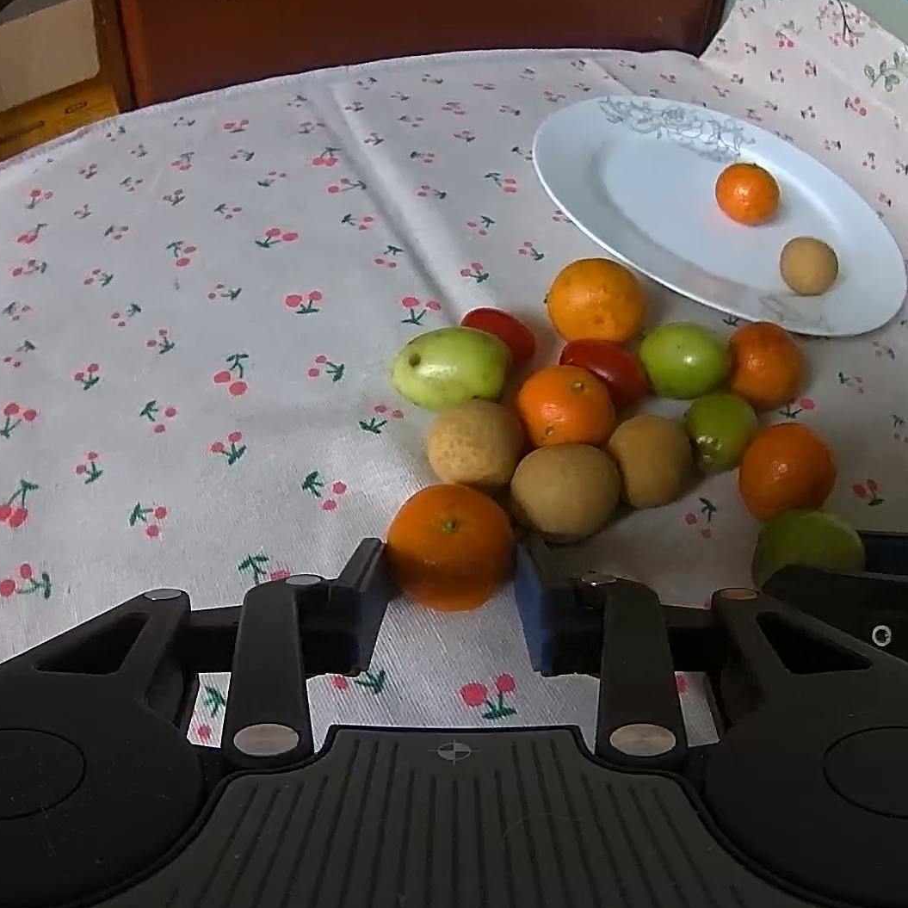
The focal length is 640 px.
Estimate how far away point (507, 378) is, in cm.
19.9
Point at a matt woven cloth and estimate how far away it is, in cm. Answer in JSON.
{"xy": [155, 337], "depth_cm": 21.9}
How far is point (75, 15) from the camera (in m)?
0.349
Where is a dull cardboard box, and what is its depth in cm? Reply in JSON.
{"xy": [26, 62], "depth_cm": 35.2}
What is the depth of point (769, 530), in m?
0.165
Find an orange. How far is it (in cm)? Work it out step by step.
Pixel: (452, 548)
Edges: (414, 601), (486, 495)
Size in pixels = √((486 − 414)² + (601 − 495)²) = 128 px
True size ≈ 3.3 cm
Depth = focal length × true size / size in pixels = 640 × 3.3 / 128 = 16.5 cm
